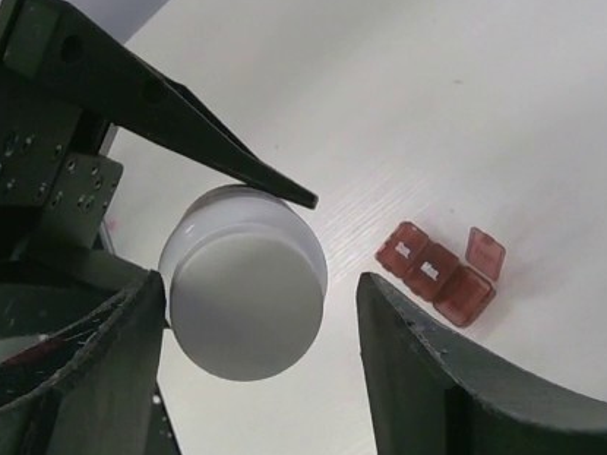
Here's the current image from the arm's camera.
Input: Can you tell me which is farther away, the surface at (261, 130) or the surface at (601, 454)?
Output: the surface at (261, 130)
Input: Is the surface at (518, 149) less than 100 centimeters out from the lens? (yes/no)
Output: yes
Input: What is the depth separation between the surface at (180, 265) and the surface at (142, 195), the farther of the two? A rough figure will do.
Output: about 49 centimeters
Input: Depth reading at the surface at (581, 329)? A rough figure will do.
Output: about 39 centimeters
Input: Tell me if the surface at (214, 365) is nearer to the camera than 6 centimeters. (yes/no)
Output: no
